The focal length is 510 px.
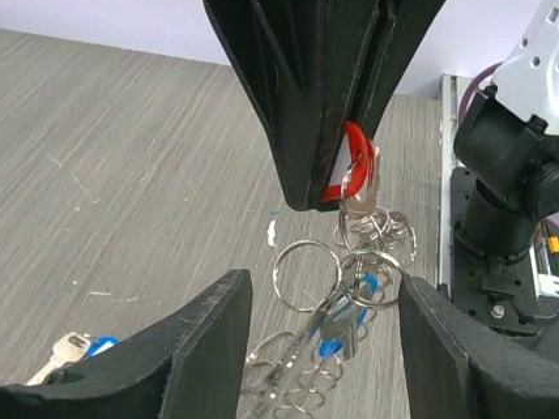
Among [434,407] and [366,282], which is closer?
[434,407]

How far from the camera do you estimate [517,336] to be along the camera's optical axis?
0.384 meters

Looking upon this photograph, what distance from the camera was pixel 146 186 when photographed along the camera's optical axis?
0.513 metres

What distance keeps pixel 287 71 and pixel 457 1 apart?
0.566 metres

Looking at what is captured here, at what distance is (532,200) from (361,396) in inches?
7.38

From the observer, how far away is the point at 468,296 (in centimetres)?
40.6

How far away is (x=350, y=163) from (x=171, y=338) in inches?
3.05

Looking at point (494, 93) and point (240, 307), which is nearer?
point (240, 307)

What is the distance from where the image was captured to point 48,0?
0.752 metres

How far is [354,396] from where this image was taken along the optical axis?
0.355 m

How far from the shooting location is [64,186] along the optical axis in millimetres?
511

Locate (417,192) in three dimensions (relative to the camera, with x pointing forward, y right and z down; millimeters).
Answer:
(512, 141, -17)

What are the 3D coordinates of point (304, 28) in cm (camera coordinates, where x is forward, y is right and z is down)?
(14.3, 0.7, -5.0)

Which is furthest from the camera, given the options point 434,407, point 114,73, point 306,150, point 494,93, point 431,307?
point 114,73

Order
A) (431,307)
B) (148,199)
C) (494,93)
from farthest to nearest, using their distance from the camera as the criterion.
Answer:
(148,199), (494,93), (431,307)

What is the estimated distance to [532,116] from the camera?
0.334 metres

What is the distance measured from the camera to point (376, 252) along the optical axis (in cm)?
15.4

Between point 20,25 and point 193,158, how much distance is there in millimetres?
436

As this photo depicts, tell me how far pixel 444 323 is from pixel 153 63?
654mm

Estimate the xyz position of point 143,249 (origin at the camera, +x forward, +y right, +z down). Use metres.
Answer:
(0.452, -0.116, 0.035)

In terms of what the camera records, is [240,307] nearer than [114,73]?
Yes

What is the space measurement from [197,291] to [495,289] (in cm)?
24.5

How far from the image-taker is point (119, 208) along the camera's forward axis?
489 millimetres
